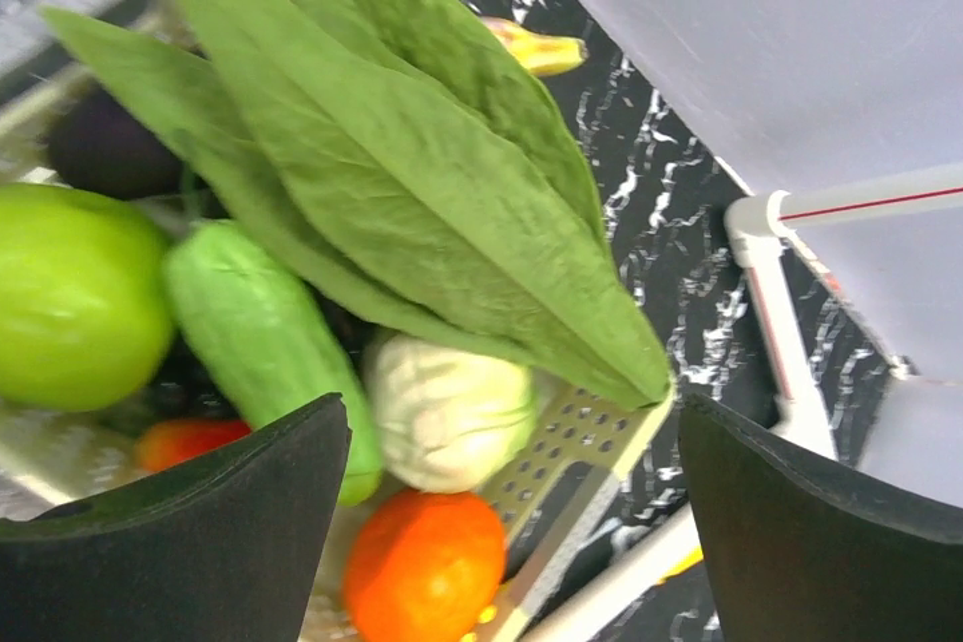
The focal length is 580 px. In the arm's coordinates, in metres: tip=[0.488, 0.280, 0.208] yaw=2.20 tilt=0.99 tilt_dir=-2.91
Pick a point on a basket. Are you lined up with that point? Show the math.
Basket: pixel (58, 458)
Going straight down, the gripper lands at: (379, 374)
Error right in the picture: about -0.109 m
Error up in the picture: about -0.024 m
Picture right, in the arm's axes = (cos(yaw), sin(yaw)) = (cos(2.20), sin(2.20)) = (-0.589, 0.808)
Picture up, in the arm's axes = (-sin(yaw), cos(yaw)) = (-0.808, -0.589)
Move = error right * picture right + error up * picture up = -0.109 * (-0.589, 0.808) + (-0.024) * (-0.808, -0.589) = (0.084, -0.074) m
Target = tip + move = (0.488, 0.280) + (0.084, -0.074) = (0.572, 0.206) m
Distance to move = sqrt(0.084^2 + (-0.074)^2) = 0.112 m
Lined up (within 0.02 m)? 0.112 >= 0.02, so no
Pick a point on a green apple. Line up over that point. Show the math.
Green apple: pixel (62, 327)
Going straight down, the gripper lands at: (379, 374)
Error right in the picture: about -0.106 m
Error up in the picture: about 0.020 m
Picture right, in the arm's axes = (cos(yaw), sin(yaw)) = (cos(2.20), sin(2.20)) = (-0.589, 0.808)
Picture up, in the arm's axes = (-sin(yaw), cos(yaw)) = (-0.808, -0.589)
Move = error right * picture right + error up * picture up = -0.106 * (-0.589, 0.808) + 0.020 * (-0.808, -0.589) = (0.046, -0.097) m
Target = tip + move = (0.488, 0.280) + (0.046, -0.097) = (0.534, 0.183) m
Distance to move = sqrt(0.046^2 + (-0.097)^2) = 0.107 m
Already lined up (within 0.02 m)? 0.107 >= 0.02, so no
